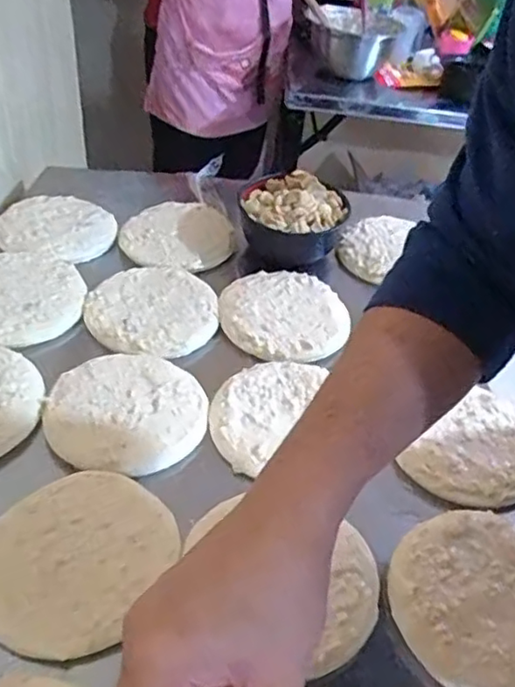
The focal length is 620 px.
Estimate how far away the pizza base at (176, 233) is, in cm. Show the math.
Opposite edges: (120, 228), (235, 242)
Physical size ≈ 15.5 cm
Size in the image = √((235 - 120)² + (242 - 228)²) = 116 px
Depth = focal length × physical size / size in the image = 620 × 15.5 / 116 = 82.8 cm
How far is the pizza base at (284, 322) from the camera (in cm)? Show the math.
Opposite edges: (219, 316), (350, 316)
Physical size ≈ 15.2 cm
Size in the image = 350 - 219 = 131 px
Depth = focal length × physical size / size in the image = 620 × 15.2 / 131 = 71.9 cm
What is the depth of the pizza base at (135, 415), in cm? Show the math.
Opposite edges: (42, 414), (208, 414)
Physical size ≈ 15.7 cm
Size in the image = 208 - 42 = 166 px
Depth = focal length × physical size / size in the image = 620 × 15.7 / 166 = 58.6 cm
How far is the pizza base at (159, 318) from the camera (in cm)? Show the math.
Opposite edges: (82, 314), (218, 314)
Physical size ≈ 15.4 cm
Size in the image = 218 - 82 = 136 px
Depth = focal length × physical size / size in the image = 620 × 15.4 / 136 = 70.2 cm
